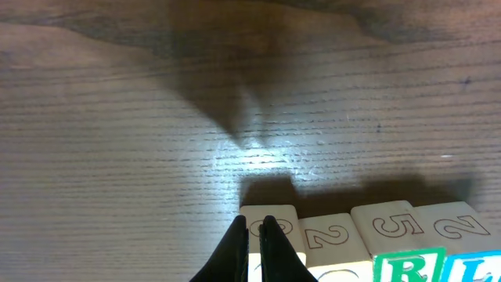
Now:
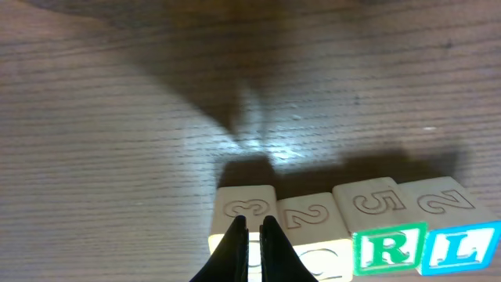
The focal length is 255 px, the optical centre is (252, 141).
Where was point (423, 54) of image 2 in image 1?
[444, 88]
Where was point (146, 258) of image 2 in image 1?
[165, 272]
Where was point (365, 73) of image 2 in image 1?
[389, 104]
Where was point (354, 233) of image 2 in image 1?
[374, 256]
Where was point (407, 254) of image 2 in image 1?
[425, 276]
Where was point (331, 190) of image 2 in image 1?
[350, 211]
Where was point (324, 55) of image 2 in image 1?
[351, 87]
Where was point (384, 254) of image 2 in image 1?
[403, 276]
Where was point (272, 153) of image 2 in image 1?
[296, 175]
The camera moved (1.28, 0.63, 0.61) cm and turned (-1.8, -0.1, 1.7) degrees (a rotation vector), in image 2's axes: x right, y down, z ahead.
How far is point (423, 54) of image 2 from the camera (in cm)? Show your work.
Match in image 1: (444, 88)
Lens distortion: small
Corrected for the turn = (444, 88) rotated by (1.8, 0.1, -1.7) degrees = (444, 74)
Parallax in x = 444 - 423 = 21 px
Pixels from centre = 444 - 252 = 192 px
Depth = (focal length · move right - pixels from centre · move ahead) / parallax = (255 · 1.28 - 192 · 0.61) / 21 = (326.4 - 117.12) / 21 = 209.28 / 21 = 10.0 cm
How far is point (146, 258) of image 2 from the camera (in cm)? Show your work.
Match in image 1: (165, 272)
Lens distortion: small
Corrected for the turn = (165, 272) rotated by (1.8, 0.1, -1.7) degrees = (171, 264)
Parallax in x = 171 - 146 = 25 px
Pixels from centre = 171 - 252 = -81 px
Depth = (focal length · move right - pixels from centre · move ahead) / parallax = (255 · 1.28 - (-81) · 0.61) / 25 = (326.4 - (-49.41)) / 25 = 375.81 / 25 = 15.0 cm
